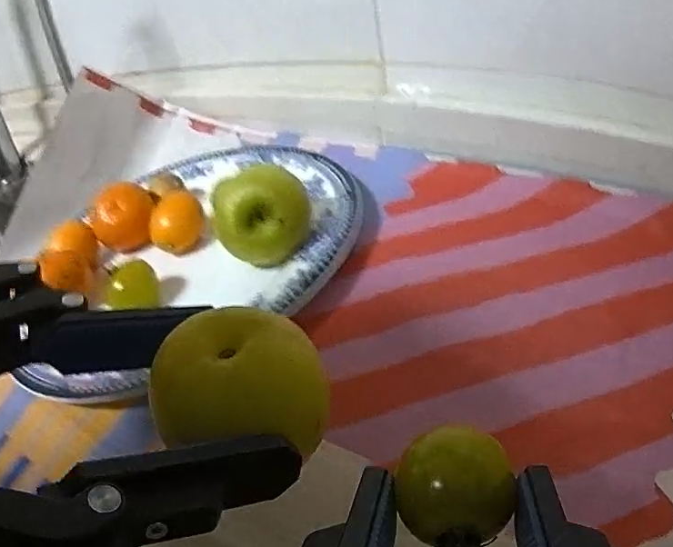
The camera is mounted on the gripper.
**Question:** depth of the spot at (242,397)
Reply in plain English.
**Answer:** The spot at (242,397) appears at a camera distance of 13.2 cm.

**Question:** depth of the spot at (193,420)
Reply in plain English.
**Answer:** The spot at (193,420) appears at a camera distance of 13.2 cm.

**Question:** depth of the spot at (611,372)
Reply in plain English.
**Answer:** The spot at (611,372) appears at a camera distance of 18.9 cm.

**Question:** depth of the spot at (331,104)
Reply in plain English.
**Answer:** The spot at (331,104) appears at a camera distance of 35.6 cm.

